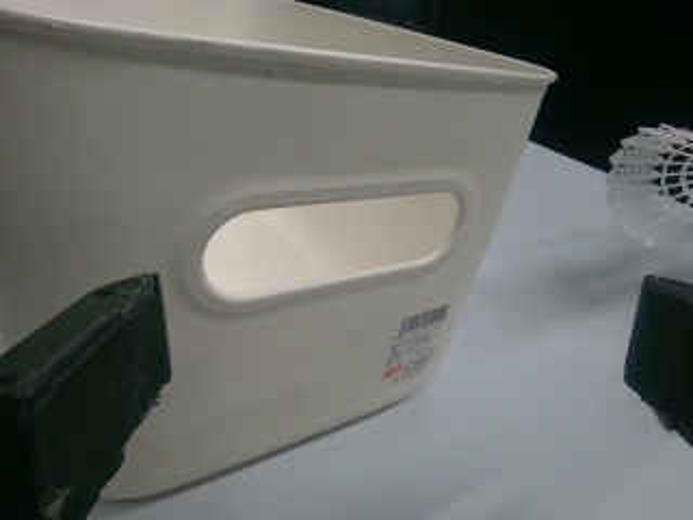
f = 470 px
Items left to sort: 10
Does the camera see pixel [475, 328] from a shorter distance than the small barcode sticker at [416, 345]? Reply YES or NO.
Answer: NO.
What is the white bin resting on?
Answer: The white bin is resting on a pale, smooth surface.
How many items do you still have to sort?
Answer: I still have 10 items to sort.
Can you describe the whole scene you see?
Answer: A large off-white plastic bin with an oval cutout and a printed sticker fills much of the view, standing on a pale surface. To the right is part of a white, fanned, lattice-like object, and the background is dark. Two dark gripper fingers show at the left and right edges.
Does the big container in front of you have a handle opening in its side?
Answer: Yes, it does.
